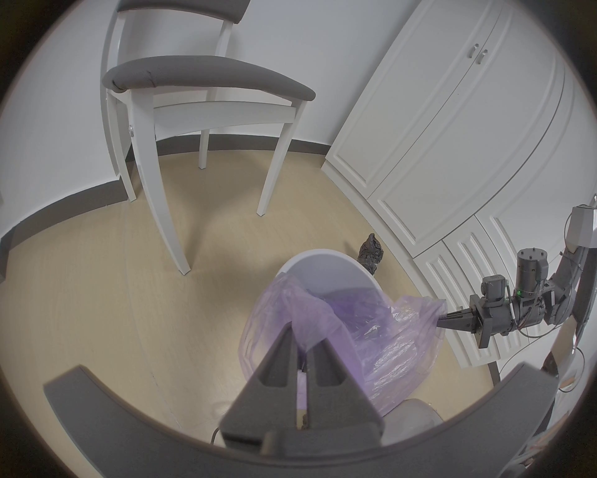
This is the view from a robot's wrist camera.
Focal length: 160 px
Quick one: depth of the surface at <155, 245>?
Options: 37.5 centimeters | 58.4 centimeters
37.5 centimeters
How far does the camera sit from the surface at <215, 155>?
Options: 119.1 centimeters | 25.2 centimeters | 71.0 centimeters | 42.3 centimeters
71.0 centimeters
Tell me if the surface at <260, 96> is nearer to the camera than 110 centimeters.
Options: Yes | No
Yes
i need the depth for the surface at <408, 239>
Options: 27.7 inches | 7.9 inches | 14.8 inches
27.7 inches
